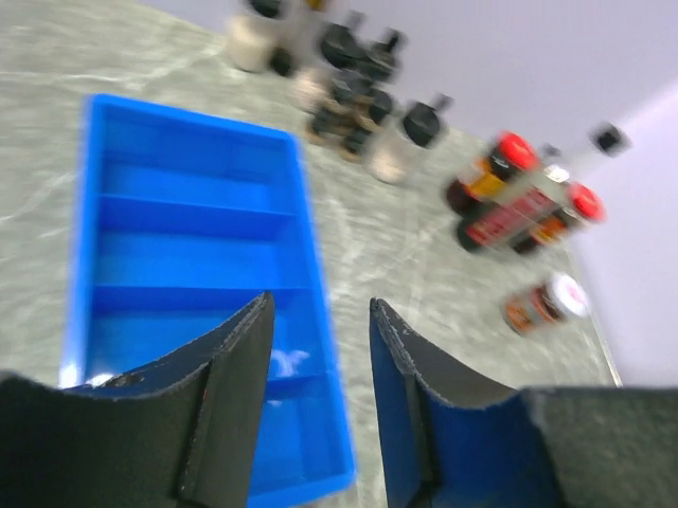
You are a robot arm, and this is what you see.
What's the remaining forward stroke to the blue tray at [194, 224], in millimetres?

205 millimetres forward.

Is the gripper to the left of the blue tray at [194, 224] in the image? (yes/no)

no

